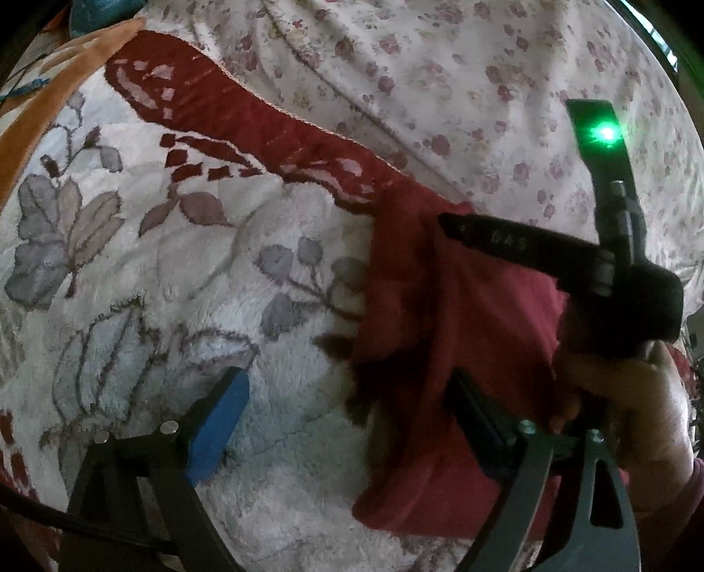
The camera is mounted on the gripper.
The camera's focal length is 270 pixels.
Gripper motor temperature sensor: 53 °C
Query: Need to know the nearer one: the spot at x=171, y=399 or the spot at x=388, y=412.
Result: spot at x=171, y=399
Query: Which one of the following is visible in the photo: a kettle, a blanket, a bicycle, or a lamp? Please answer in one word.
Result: Blanket
Query: Work out how far the small dark red garment at x=476, y=335 is from the camera's viewpoint. (in meters) Just the number.
Result: 0.138
Query: Looking at this photo, what's the depth of the spot at x=448, y=478 in meters? Just the number.
Result: 0.097
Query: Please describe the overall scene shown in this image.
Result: A piece of red fabric lies on a plush, pale blanket decorated with leaf patterns and a dark red border, with a floral-print cloth behind it. A hand on the right holds a black device with a glowing green light, and dark gripper jaws extend in from the bottom edge.
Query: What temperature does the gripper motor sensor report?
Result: 53 °C
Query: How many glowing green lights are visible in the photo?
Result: One light
